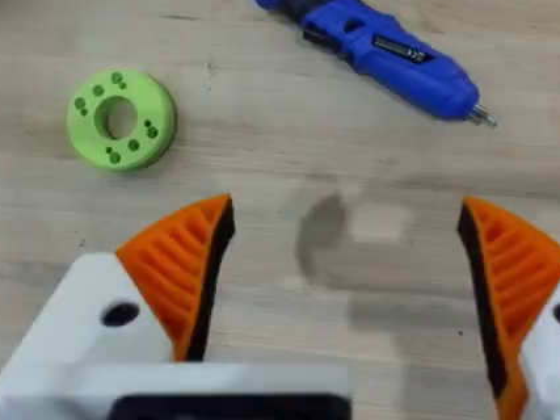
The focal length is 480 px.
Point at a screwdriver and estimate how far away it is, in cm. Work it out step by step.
Location: (365, 43)
Opposite edges: (362, 74), (395, 19)
Size in pixels = sqrt((395 - 362)**2 + (74 - 19)**2) = 64 px
Physical size ~ 5.1 cm
Depth = focal length * physical size / size in pixels = 480 * 5.1 / 64 = 38.2 cm
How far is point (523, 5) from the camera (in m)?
0.416
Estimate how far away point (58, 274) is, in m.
0.421
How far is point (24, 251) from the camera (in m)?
0.423
